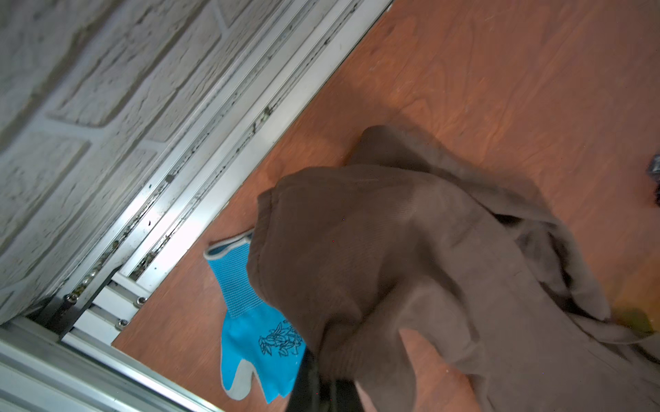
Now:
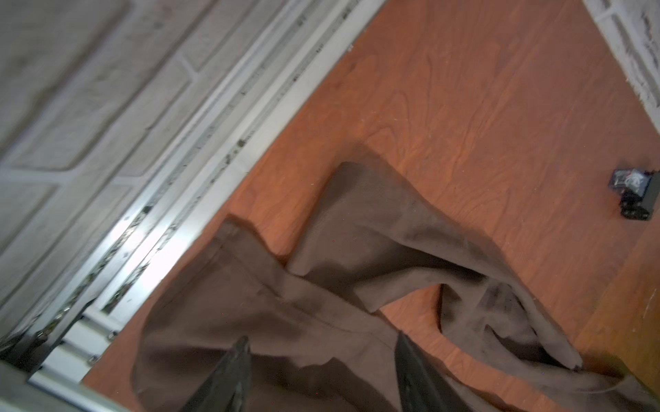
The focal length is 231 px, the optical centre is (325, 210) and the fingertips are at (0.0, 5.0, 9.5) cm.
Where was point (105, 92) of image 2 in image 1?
[140, 39]
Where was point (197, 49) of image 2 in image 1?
[231, 1]
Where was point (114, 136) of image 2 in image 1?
[145, 93]
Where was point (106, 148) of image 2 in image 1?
[137, 106]
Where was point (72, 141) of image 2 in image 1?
[106, 94]
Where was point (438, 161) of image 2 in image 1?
[472, 137]
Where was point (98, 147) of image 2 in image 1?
[129, 104]
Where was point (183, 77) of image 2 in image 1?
[215, 31]
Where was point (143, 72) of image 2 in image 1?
[179, 20]
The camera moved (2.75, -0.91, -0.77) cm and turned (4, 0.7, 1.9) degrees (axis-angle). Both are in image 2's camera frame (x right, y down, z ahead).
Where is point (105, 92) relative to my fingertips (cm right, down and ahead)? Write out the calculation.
Match in image 1: (140, 39)
Lens distortion: small
With the camera's turn undone = (140, 39) rotated by (-4, -0.7, -1.9) degrees = (139, 67)
Disparity in x = 139 - 105 = 34 px
Pixels from centre = 139 - 325 = -186 px
Depth = (focal length * move right - pixels from centre * move ahead) / disparity = (231 * 2.75 - (-186) * (-0.77)) / 34 = (635.25 - 143.22) / 34 = 492.03 / 34 = 14.5 cm
Right of the camera: about -13.9 cm
Down from the camera: about -7.0 cm
Offset = (right, down, depth) - fingertips = (-13.9, -7.0, 14.5) - (0.0, 5.0, 9.5) = (-13.9, -12.0, 5.0) cm
Between the fingers? no
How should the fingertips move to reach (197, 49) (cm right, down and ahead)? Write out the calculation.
Match in image 1: (231, 1)
Lens distortion: small
With the camera's turn undone = (231, 1) rotated by (-4, -0.7, -1.9) degrees = (227, 31)
Disparity in x = 227 - 197 = 30 px
Pixels from centre = 227 - 325 = -98 px
Depth = (focal length * move right - pixels from centre * move ahead) / disparity = (231 * 2.75 - (-98) * (-0.77)) / 30 = (635.25 - 75.46) / 30 = 559.79 / 30 = 18.7 cm
Right of the camera: about -10.3 cm
Down from the camera: about -12.2 cm
Offset = (right, down, depth) - fingertips = (-10.3, -12.2, 18.7) - (0.0, 5.0, 9.5) = (-10.3, -17.2, 9.2) cm
Between the fingers? no
